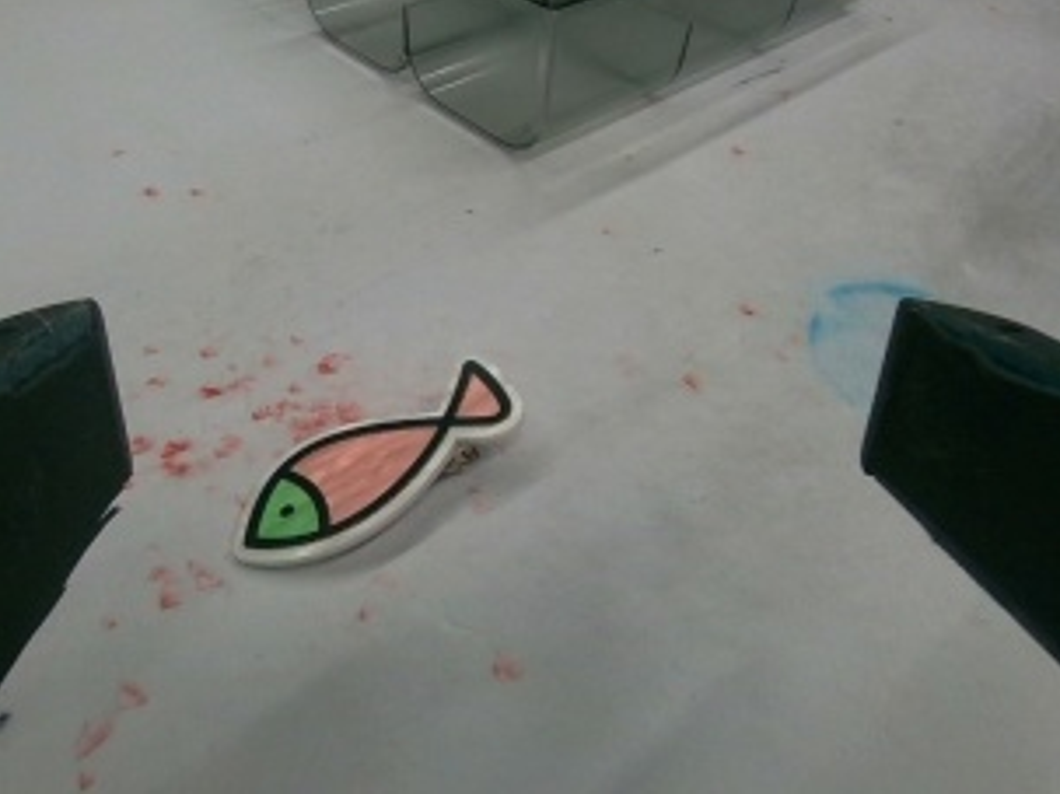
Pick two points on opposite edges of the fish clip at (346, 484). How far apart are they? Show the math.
Physical span ≈ 5.8 cm
Opposite edges: (238, 557), (503, 381)
Span in the image = √((503 - 238)² + (557 - 381)²) = 318 px
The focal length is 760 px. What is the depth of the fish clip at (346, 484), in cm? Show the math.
Depth = focal length × physical span / span in the image = 760 × 5.8 / 318 = 13.9 cm
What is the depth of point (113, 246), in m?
0.187
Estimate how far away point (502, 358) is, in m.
0.166
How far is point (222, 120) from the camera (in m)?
0.229
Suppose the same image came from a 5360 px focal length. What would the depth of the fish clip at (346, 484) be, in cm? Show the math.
Depth = focal length × physical span / span in the image = 5360 × 5.8 / 318 = 97.8 cm
